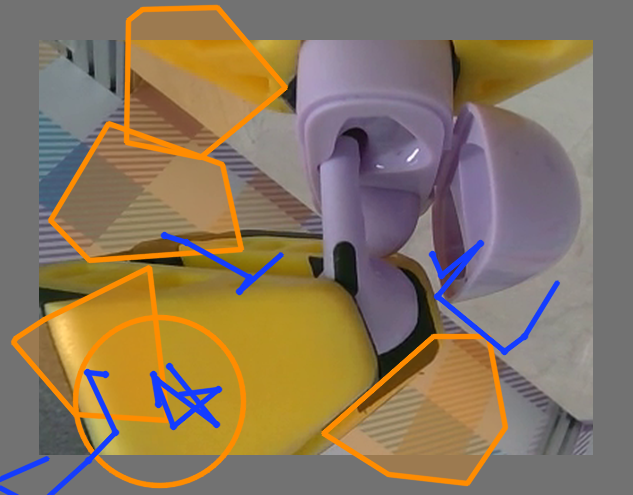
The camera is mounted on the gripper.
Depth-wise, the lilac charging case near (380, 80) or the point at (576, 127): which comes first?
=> The lilac charging case near (380, 80)
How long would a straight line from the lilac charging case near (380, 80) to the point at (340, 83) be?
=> About 0.2 in
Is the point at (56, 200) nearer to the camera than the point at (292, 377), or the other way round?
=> The point at (292, 377)
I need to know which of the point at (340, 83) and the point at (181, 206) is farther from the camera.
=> The point at (181, 206)
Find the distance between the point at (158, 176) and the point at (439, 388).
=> About 17.8 in
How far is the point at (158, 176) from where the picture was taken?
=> About 27.9 in
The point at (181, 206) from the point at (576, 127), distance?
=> About 18.8 in
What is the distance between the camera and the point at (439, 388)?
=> About 29.2 in
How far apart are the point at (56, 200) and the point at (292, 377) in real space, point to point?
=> About 26.1 in
